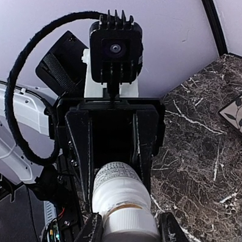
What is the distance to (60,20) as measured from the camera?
142 millimetres

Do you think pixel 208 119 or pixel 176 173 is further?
pixel 208 119

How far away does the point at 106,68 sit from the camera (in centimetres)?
15.0

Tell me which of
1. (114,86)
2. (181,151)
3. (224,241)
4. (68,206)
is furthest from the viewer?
(68,206)

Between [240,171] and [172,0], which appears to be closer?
[240,171]

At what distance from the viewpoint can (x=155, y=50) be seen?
0.681 m

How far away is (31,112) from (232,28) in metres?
0.702

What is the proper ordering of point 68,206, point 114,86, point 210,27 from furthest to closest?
point 210,27 → point 68,206 → point 114,86

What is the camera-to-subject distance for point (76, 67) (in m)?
0.232

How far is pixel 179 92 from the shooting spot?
679mm

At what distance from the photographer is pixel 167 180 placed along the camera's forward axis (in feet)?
1.548

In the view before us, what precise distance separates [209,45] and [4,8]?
2.404ft

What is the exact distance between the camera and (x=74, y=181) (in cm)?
61.1

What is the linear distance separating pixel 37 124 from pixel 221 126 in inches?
17.00

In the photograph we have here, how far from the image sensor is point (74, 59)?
22.9 centimetres

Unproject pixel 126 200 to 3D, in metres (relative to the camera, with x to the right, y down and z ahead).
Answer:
(0.003, 0.038, 0.095)

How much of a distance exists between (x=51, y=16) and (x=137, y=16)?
10.43 inches

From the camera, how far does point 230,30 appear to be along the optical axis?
0.640 m

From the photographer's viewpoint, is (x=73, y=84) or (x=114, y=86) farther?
(x=73, y=84)

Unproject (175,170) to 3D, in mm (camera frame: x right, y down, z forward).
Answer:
(129, 118, 478)

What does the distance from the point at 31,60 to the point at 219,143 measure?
0.569 meters

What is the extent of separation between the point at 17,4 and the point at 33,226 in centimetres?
65.6

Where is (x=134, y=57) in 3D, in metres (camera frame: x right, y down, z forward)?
(0.010, -0.045, 0.144)
